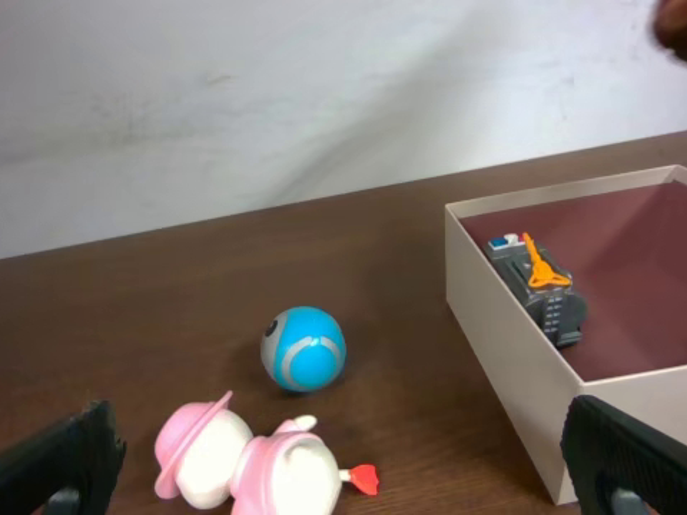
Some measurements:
Need depth of point (213, 492) from the camera. Answer in cm. A rough figure will do.

24

Which is further off, point (583, 278) or point (470, 153)?

point (470, 153)

In this picture, how far from the camera is point (56, 80)? Answer in cm. A rough figure will do.

52

Determine whether point (478, 83) is located at a distance greater than 30 centimeters from the camera. (yes/no)

yes

Let me know the depth of point (402, 100). Answer in cm. A rough figure will do.

59

Kindly provide the distance between point (470, 153) and point (213, 492). Answer in cm. A rough figure will do.

54

i need the depth for point (616, 283)
Answer in cm. A rough figure will do.

39

